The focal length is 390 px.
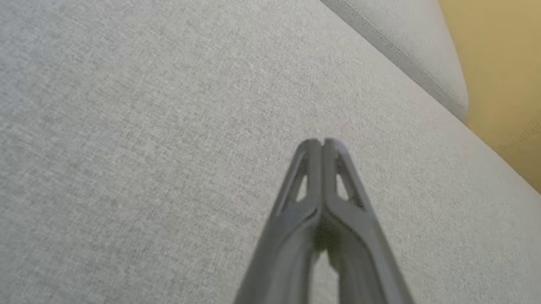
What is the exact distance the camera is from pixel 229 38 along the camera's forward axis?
26.4 centimetres

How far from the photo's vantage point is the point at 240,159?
0.711 feet

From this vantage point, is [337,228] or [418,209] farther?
[418,209]

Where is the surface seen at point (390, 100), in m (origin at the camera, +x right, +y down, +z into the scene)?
(0.118, -0.050, 0.369)

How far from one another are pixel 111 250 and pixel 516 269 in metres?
0.35

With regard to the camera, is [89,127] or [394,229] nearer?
[89,127]

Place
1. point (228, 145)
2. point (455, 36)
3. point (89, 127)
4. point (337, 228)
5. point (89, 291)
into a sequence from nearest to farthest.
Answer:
point (337, 228) → point (89, 291) → point (89, 127) → point (228, 145) → point (455, 36)

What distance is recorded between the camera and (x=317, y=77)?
0.30 metres

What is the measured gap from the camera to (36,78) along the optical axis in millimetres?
174

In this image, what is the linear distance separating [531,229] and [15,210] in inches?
19.15

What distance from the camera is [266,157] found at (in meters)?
0.23

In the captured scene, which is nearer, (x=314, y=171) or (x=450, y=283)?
(x=314, y=171)

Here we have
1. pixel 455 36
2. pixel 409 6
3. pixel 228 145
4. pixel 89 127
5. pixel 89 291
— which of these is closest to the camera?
pixel 89 291

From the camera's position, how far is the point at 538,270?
375 mm

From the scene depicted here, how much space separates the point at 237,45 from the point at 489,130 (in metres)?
0.66

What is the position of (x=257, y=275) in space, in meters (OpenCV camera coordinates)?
(-0.002, 0.020, 0.067)

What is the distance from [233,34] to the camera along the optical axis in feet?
0.88

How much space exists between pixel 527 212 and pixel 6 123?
1.709 ft

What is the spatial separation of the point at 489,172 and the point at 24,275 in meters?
0.46

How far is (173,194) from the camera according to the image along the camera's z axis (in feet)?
0.61

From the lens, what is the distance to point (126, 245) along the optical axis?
166mm

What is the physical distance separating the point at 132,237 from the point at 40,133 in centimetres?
5.6

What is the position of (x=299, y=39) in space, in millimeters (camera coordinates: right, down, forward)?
(24, -96, 321)
